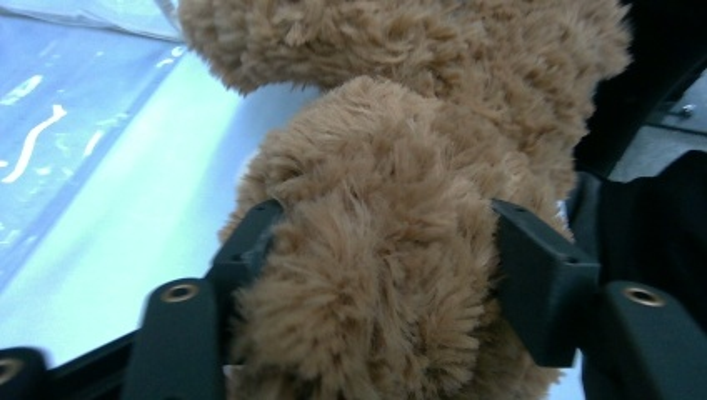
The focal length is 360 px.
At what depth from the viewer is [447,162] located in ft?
0.32

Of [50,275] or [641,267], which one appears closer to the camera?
[50,275]

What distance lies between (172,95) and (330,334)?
26.0cm

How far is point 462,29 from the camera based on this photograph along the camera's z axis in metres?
0.14

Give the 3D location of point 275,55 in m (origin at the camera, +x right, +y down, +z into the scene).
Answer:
(-0.030, -0.056, 0.141)

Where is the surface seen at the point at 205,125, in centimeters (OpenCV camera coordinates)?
(-10.4, -5.2, 25.3)

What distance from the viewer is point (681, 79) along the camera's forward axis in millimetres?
371

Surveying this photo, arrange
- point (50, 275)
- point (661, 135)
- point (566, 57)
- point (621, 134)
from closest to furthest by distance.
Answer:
point (566, 57)
point (50, 275)
point (621, 134)
point (661, 135)

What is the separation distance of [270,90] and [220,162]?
0.07 m

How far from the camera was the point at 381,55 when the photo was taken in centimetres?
13.1

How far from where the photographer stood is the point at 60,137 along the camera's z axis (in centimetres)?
24.6

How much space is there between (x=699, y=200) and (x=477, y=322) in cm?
30.1

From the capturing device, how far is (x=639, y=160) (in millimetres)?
1068

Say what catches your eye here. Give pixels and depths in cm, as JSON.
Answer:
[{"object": "bear", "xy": [392, 167], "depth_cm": 9.1}]

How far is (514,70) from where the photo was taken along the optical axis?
130 mm

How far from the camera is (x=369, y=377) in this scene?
6.9 centimetres

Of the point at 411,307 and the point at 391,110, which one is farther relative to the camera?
the point at 391,110

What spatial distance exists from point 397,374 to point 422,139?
5.8cm
